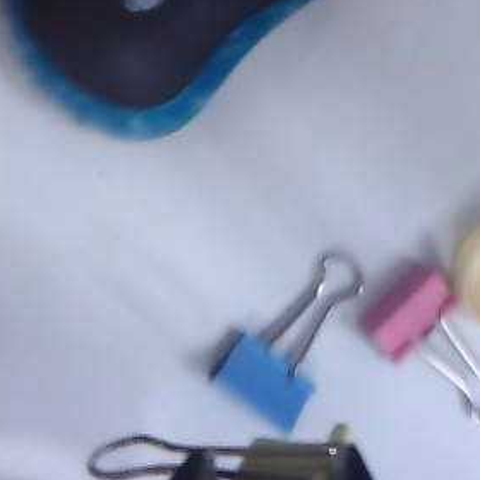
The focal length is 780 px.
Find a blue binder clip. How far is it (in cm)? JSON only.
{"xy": [261, 376], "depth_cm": 20.9}
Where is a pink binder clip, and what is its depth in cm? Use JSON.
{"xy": [417, 304], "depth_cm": 21.6}
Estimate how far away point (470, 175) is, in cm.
23.0
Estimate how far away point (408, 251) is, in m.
0.226
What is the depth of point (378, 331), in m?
0.213
